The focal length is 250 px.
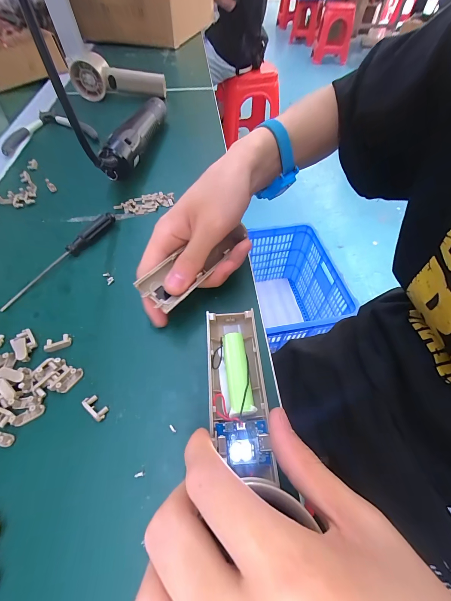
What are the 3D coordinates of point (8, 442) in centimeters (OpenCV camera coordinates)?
(-13.8, 9.0, 16.0)

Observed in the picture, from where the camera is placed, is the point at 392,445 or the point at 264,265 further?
the point at 264,265

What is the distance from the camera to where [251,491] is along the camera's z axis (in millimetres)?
99

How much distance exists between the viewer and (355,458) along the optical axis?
0.280 meters

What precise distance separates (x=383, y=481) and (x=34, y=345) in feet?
1.162

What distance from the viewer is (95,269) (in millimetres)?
246

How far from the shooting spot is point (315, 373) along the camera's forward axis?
1.115 ft

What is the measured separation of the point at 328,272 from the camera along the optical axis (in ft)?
2.726

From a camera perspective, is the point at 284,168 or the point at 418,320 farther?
the point at 418,320

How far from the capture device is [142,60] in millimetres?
646

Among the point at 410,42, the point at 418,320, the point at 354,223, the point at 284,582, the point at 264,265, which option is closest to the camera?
the point at 284,582

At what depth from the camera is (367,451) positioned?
11.05 inches

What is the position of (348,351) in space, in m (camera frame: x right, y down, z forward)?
(0.165, 0.068, 0.338)

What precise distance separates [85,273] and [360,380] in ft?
1.112

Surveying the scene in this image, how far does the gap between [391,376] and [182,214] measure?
11.90 inches

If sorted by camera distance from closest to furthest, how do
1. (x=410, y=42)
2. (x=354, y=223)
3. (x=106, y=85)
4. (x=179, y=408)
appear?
(x=179, y=408) → (x=410, y=42) → (x=106, y=85) → (x=354, y=223)

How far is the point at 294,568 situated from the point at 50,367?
18.9cm

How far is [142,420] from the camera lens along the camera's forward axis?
0.568 feet

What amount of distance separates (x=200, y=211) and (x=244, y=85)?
1.572 meters

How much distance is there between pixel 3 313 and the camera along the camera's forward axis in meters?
0.216

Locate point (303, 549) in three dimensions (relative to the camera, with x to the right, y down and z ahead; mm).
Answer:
(25, 79, 80)

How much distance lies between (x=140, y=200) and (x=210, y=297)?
167 millimetres
